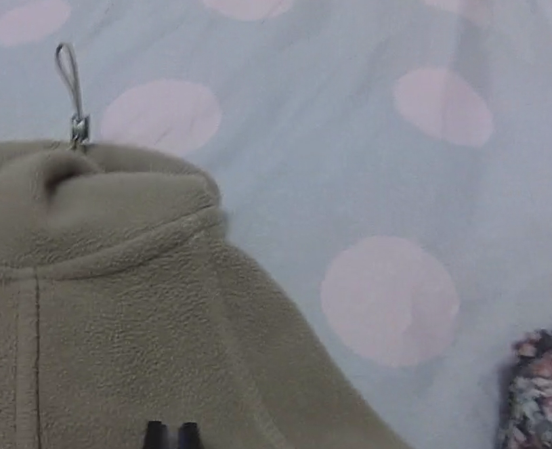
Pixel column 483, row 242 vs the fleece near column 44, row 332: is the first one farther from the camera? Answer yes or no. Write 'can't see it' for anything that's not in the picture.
Yes

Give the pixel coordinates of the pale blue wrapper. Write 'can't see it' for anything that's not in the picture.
can't see it

